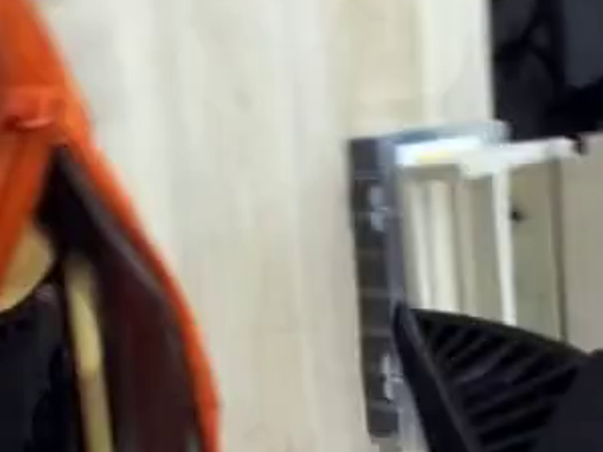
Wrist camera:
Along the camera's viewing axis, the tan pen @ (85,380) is 0.274 m out.
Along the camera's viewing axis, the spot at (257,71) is 0.399 m out.
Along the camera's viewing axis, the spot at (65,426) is 0.276 m out.
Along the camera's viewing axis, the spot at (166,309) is 0.236 m out.
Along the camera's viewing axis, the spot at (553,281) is 0.497 m out.
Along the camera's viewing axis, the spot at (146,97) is 0.343 m out.
